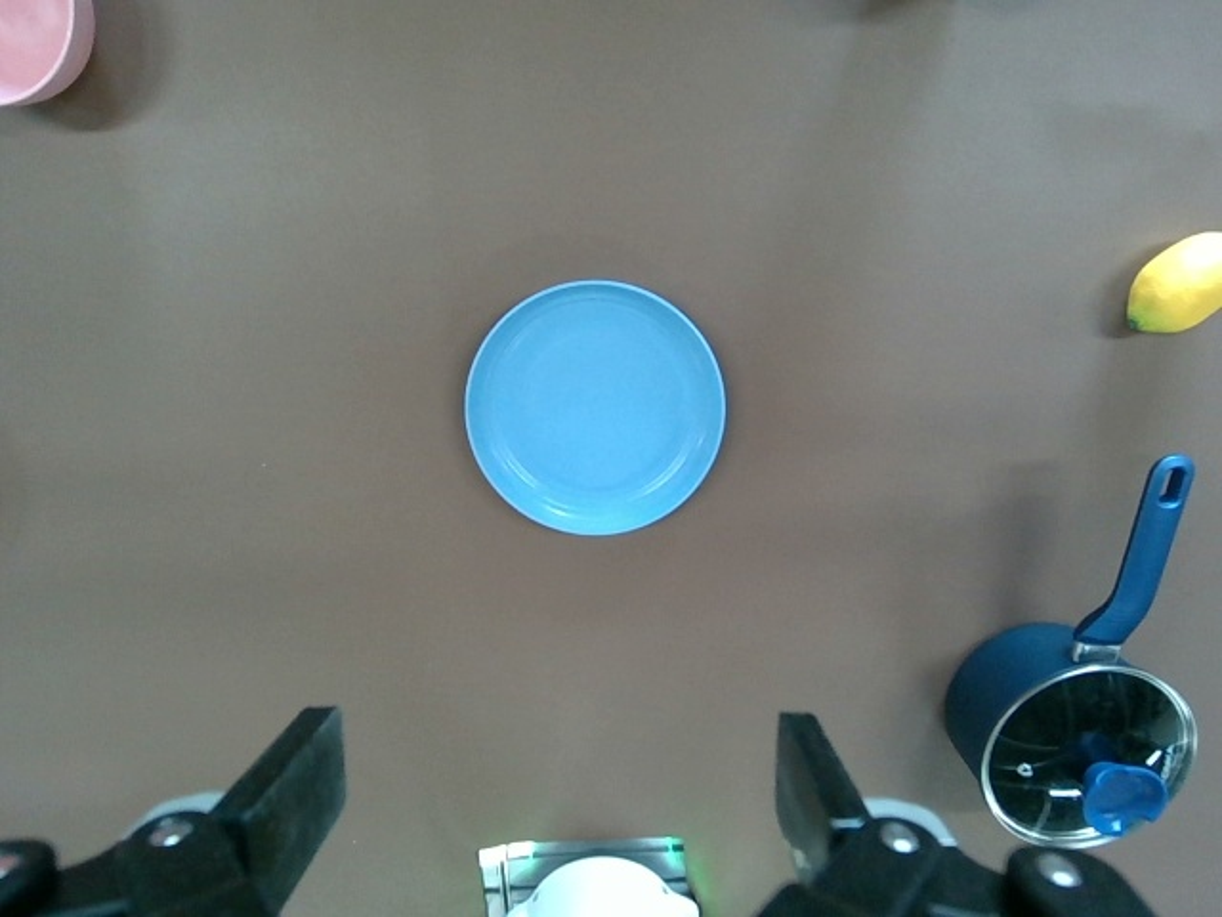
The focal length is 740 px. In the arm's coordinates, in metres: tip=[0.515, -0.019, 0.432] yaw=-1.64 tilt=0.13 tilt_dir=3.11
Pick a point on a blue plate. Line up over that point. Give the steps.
Blue plate: pixel (596, 392)
Spot straight below the gripper: (593, 404)
Offset right in the picture ≈ 0.002 m
Offset up in the picture ≈ 0.009 m
Picture right, in the arm's axes = (cos(yaw), sin(yaw)) = (cos(-1.64), sin(-1.64)) = (-0.069, -0.998)
Picture up, in the arm's axes = (-sin(yaw), cos(yaw)) = (0.998, -0.069)
Move = offset right × picture right + offset up × picture up = 0.002 × (-0.069, -0.998) + 0.009 × (0.998, -0.069) = (0.009, -0.003) m
Target = tip + move = (0.515, -0.019) + (0.009, -0.003) = (0.524, -0.022) m
Distance to move = √(0.009² + (-0.003)²) = 0.009 m
Lined up to begin with (within 0.02 m)? 0.009 < 0.02, so yes
